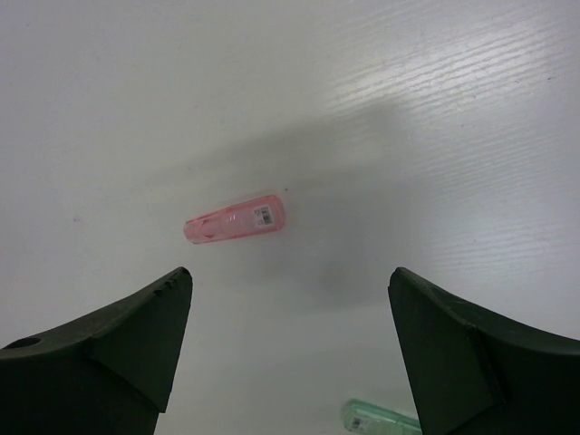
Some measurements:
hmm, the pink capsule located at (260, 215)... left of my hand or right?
left

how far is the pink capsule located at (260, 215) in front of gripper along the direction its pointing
3.7 inches

